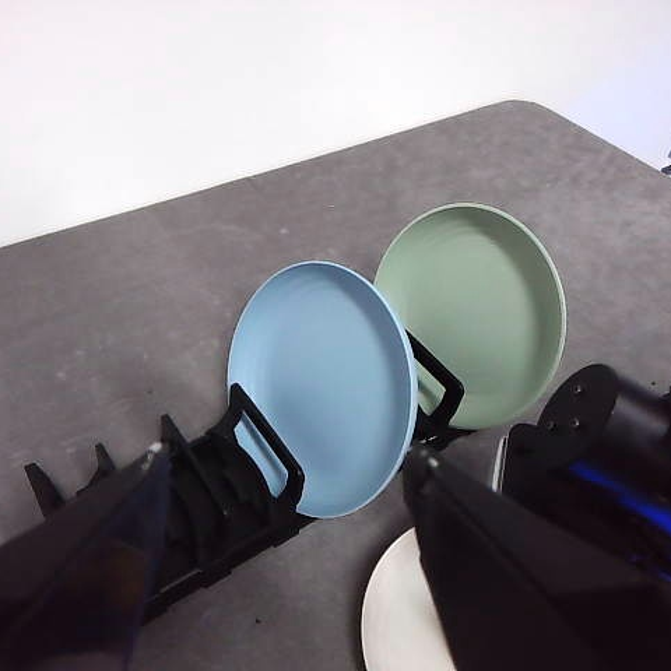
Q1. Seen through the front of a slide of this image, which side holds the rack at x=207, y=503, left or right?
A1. left

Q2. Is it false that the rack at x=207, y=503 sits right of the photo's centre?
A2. yes

